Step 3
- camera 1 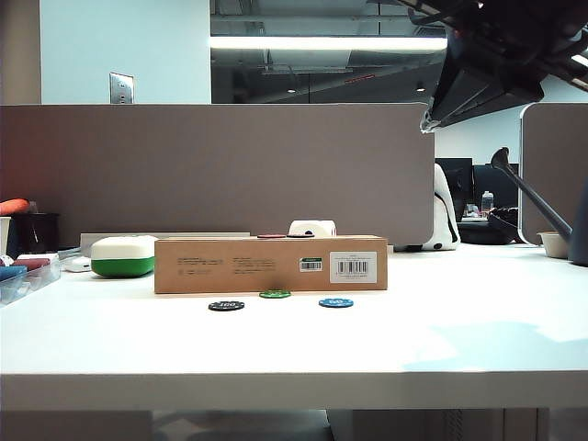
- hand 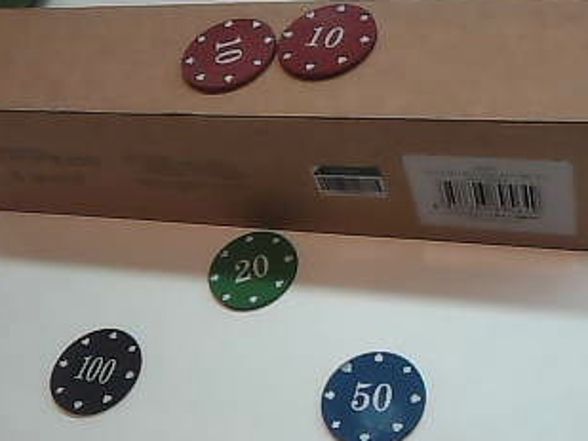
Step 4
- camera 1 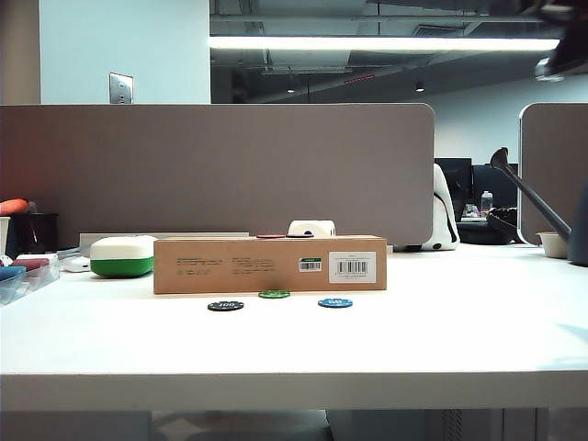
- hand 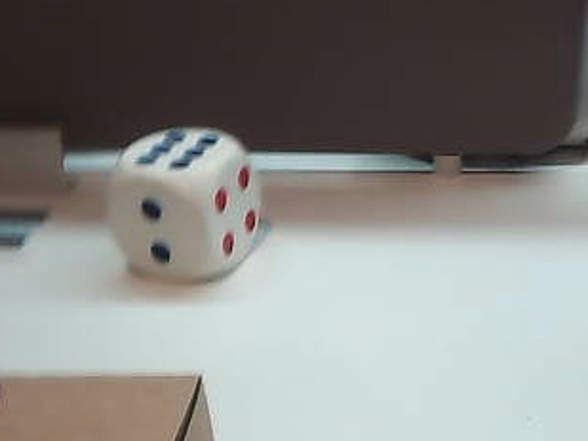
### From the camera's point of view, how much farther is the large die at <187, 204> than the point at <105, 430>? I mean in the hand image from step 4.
201 millimetres

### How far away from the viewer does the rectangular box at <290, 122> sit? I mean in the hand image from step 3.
316 millimetres

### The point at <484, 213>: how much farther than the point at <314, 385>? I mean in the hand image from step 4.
169 millimetres

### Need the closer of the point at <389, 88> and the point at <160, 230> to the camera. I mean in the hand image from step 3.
the point at <389, 88>

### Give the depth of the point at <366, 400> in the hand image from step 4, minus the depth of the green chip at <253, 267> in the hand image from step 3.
115 millimetres

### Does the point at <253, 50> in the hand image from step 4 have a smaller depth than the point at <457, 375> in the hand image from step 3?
no

